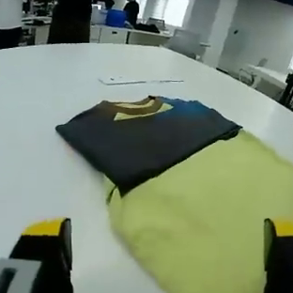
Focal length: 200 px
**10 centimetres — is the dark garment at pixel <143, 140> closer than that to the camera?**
No.

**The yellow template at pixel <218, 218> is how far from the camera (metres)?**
0.207 metres or so.

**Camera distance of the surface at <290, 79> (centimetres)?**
Approximately 84.3 centimetres.

